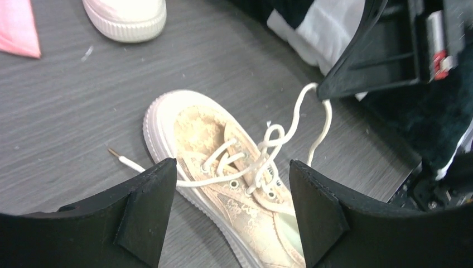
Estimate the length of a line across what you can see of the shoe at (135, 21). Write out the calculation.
Physical size ≈ 8.5 cm
Opposite edges: (91, 21), (165, 21)
Size in pixels = 165 − 91 = 74 px
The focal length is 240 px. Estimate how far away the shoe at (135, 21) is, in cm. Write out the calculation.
Distance from the camera = focal length × physical size ÷ size in pixels = 240 × 8.5 ÷ 74 = 27.6 cm
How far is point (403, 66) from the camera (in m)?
0.204
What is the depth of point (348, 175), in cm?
35.0
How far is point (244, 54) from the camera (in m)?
0.369
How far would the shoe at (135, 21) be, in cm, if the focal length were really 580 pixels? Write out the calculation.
Distance from the camera = focal length × physical size ÷ size in pixels = 580 × 8.5 ÷ 74 = 66.6 cm
